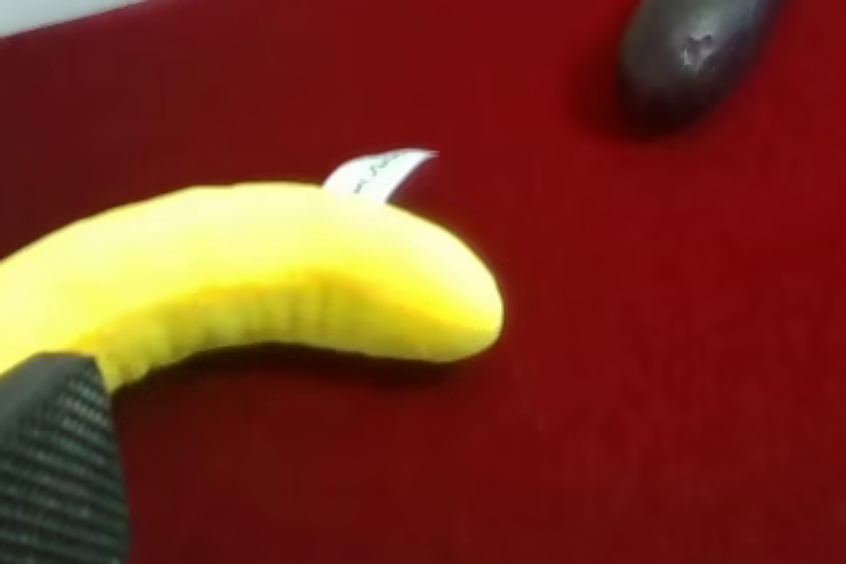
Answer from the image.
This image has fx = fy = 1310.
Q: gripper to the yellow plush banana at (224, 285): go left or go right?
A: The yellow plush banana at (224, 285)? left.
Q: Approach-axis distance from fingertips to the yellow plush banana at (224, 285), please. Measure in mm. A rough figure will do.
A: About 220 millimeters along the axis.
